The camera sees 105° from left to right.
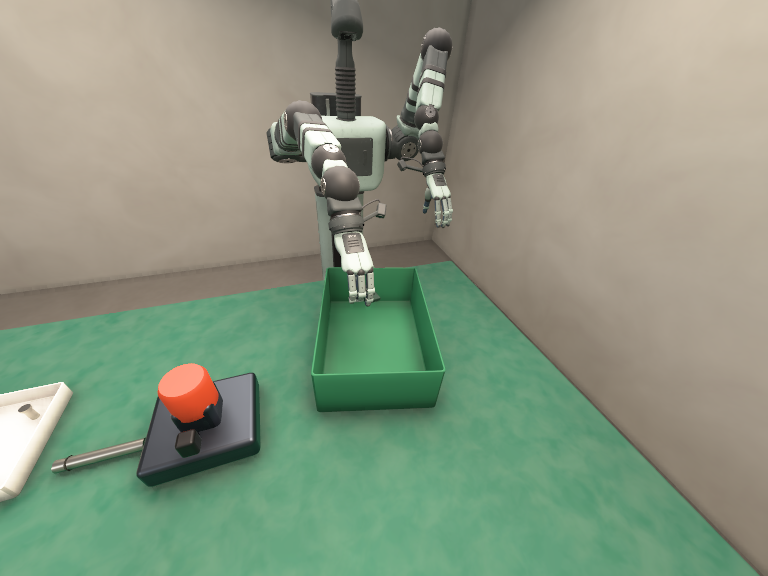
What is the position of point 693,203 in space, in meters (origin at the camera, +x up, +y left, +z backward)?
(0.287, -1.049, -0.994)

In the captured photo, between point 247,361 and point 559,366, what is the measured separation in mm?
1628

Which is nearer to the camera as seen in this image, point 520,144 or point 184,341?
point 184,341

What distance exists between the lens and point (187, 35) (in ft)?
4.887

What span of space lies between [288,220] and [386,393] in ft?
6.408

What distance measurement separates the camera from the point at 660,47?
1.009 meters

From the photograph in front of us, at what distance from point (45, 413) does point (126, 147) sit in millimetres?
1763

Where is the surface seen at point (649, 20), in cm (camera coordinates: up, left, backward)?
(93.5, -92.8, -102.4)

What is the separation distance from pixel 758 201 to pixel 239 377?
1.473 m

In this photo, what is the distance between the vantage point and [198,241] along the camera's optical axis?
2091mm

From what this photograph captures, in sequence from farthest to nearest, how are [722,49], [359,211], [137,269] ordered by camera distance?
[137,269] > [722,49] > [359,211]

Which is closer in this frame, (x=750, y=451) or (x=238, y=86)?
(x=750, y=451)

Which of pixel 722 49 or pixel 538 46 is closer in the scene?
pixel 722 49

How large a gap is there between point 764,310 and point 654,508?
2.837ft

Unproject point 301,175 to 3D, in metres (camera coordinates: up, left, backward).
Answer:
(0.792, 0.581, -2.064)

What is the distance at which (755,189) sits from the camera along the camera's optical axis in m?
0.861

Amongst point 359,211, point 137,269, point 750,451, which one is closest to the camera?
point 359,211

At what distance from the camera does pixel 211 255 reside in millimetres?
2180

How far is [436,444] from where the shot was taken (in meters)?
0.540

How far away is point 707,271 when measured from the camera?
38.93 inches

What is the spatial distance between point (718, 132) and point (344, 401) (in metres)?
1.364

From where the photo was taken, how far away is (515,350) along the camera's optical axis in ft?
2.408

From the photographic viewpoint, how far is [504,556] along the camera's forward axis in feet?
1.377
